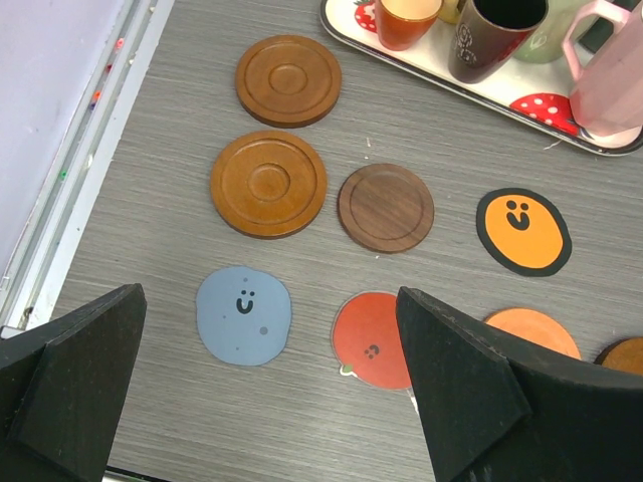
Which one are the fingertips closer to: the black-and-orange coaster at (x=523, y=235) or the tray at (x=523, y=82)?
The closer one is the black-and-orange coaster.

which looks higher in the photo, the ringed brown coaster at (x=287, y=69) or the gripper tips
In the photo, the ringed brown coaster at (x=287, y=69) appears higher than the gripper tips.

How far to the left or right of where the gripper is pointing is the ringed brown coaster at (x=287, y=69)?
About 1.5 cm right.

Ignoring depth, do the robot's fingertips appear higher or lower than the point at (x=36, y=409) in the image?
In the image, the robot's fingertips appear higher than the point at (x=36, y=409).

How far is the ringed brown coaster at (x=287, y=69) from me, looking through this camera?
Somewhere near 44.9 cm.

